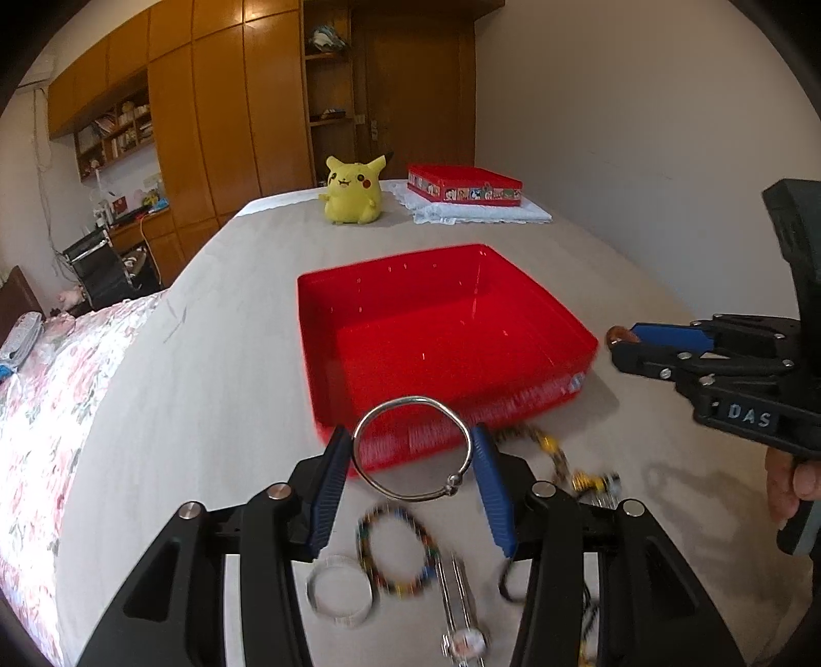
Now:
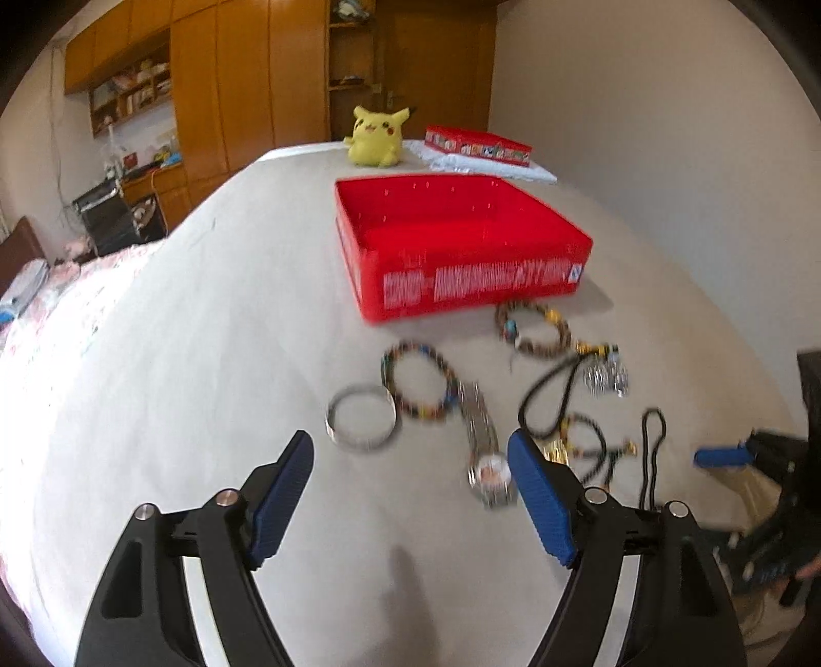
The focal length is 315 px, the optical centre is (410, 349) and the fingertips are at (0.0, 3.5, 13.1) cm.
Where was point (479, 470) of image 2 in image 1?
[454, 644]
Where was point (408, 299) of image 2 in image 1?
[380, 459]
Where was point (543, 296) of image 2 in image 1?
[539, 413]
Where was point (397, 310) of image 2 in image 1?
[370, 468]
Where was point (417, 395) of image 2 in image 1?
[394, 567]
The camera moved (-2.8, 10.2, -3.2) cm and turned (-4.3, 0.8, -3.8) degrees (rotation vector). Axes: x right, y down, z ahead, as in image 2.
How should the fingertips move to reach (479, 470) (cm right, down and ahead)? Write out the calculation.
Match in image 1: (454, 644)
Lens distortion: too large to triangulate
Estimated depth ≈ 17.8 cm
Right of the camera ≈ 4.2 cm
Down from the camera ≈ 7.3 cm
Offset = (right, down, depth) − fingertips = (4.2, 7.3, 17.8) − (0.0, 3.5, 13.1) = (4.2, 3.8, 4.7) cm
Between the fingers? no
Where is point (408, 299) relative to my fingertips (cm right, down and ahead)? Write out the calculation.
Match in image 1: (380, 459)
Lens distortion: small
Without the rotation = (380, 459) rotated by (4.3, -0.8, 3.8) degrees = (370, 431)
Shift in y = 431 − 299 = 132 px
Pixels from centre = 431 − 349 = 82 px
Depth = (focal length × move down − pixels from centre × move ahead) ÷ shift = (315 × 10.2 − 82 × (-3.2)) ÷ 132 = (3213 − (-262.4)) ÷ 132 = 3475.4 ÷ 132 = 26.3 cm
Right of the camera = (x − centre x) × depth ÷ focal length = (408 − 410) × 26.3 ÷ 315 = -0.2 cm
Down from the camera = (y − centre y) × depth ÷ focal length = (299 − 349) × 26.3 ÷ 315 = -4.2 cm
Offset = (right, down, depth) − fingertips = (-0.2, -4.2, 26.3) − (0.0, 3.5, 13.1) = (-0.2, -7.7, 13.2) cm
Between the fingers? no
